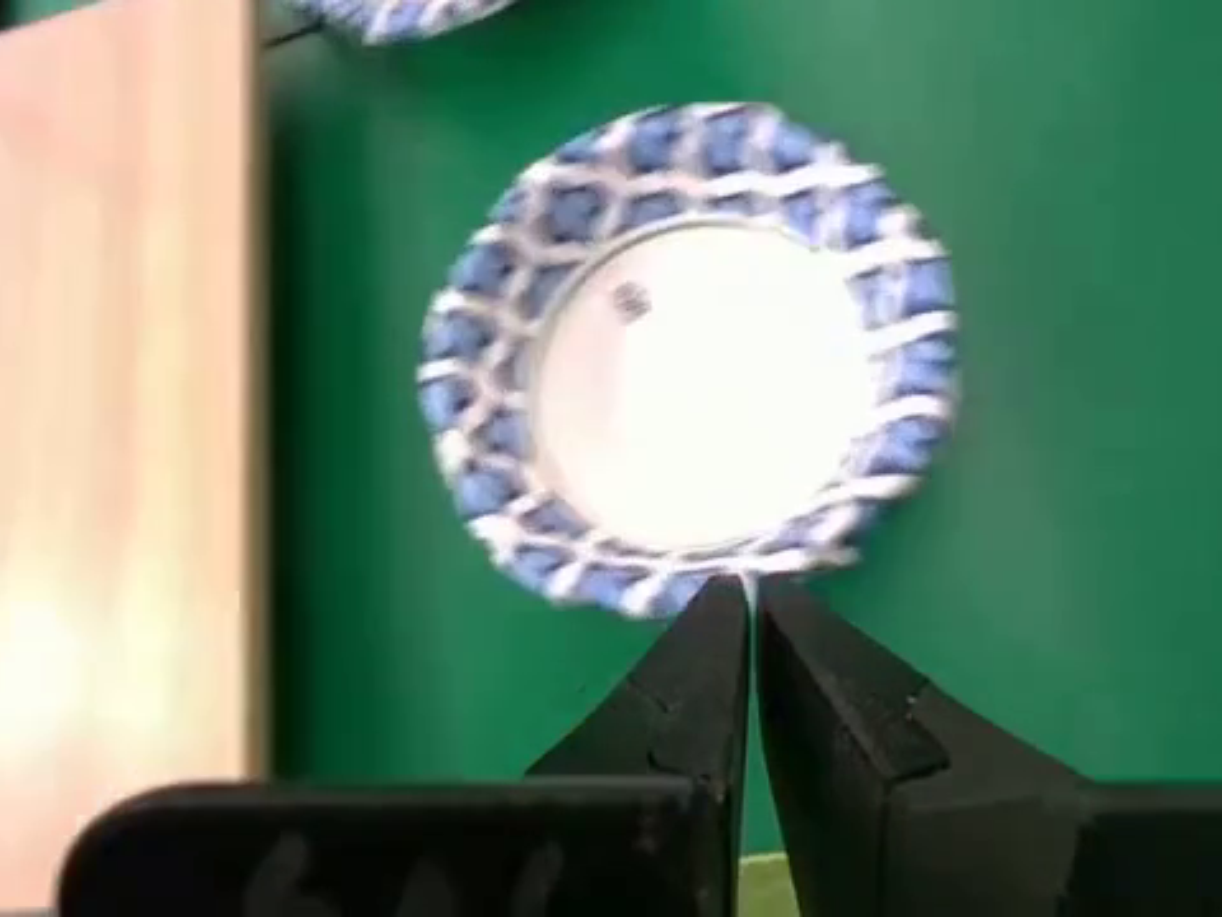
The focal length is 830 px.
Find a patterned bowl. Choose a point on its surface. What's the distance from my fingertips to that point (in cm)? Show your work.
Where the fingertips would meet: pixel (750, 610), depth ≈ 11.0 cm
Patterned bowl: pixel (686, 373), depth ≈ 32.4 cm
Forward = object depth - fingertip depth = 32.4 - 11.0 = 21.4 cm
Right of the fingertips ≈ -0.5 cm
Down from the fingertips ≈ -5.6 cm
Distance = √(forward² + right² + down²) = √(21.4² + (-0.5)² + (-5.6)²) = 22.1 cm
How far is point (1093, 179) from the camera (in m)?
0.306
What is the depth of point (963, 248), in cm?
31.3
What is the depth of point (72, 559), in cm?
33.6
